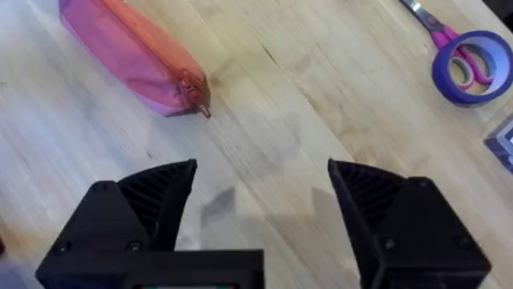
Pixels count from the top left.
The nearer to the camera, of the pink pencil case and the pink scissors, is the pink pencil case.
